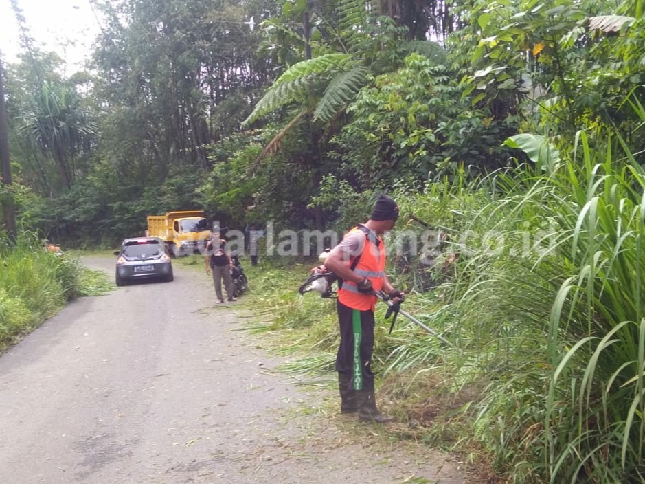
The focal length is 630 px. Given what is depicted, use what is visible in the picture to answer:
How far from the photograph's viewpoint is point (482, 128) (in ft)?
35.2

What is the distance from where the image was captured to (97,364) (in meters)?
8.57

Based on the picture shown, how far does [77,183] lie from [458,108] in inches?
1521

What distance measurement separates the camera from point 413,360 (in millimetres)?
5712

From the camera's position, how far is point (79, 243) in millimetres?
43163

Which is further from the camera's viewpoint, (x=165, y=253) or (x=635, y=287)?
(x=165, y=253)

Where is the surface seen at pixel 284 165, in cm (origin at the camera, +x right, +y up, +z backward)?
(-109, 224, -1840)

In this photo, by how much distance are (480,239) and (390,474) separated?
1.72 meters

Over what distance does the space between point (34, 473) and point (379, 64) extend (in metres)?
11.2

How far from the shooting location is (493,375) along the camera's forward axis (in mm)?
3678

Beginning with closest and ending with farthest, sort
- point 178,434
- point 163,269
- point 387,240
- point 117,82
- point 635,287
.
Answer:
point 635,287, point 178,434, point 387,240, point 163,269, point 117,82

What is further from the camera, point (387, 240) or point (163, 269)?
point (163, 269)

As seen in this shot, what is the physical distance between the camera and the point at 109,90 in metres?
36.3

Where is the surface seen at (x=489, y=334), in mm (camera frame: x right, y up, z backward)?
(989, -547, -3665)

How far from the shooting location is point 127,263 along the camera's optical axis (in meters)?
19.6

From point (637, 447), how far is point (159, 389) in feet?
17.2

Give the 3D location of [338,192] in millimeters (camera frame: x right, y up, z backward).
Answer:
(391, 1194, -15252)

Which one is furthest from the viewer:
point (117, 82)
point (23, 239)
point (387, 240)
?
point (117, 82)

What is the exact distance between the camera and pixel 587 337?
117 inches

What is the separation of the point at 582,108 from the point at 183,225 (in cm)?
2459

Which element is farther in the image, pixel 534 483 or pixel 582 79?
pixel 582 79

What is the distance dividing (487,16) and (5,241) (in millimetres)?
13922

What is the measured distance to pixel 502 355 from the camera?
3.59 m
